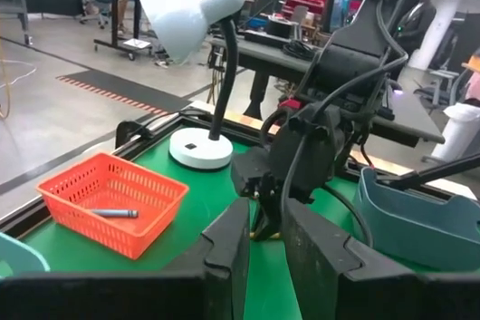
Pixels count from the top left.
Which way — left or right — should the gripper slide to avoid the teal bin at (x=444, y=235)?
left
Compared with the orange basket at (x=106, y=183), is the teal bin at (x=444, y=235) on the right or the left in the picture?
right
Assuming the teal bin at (x=444, y=235) stays put, should the orange basket at (x=106, y=183) be carried down or up in the picture to reach it?
down
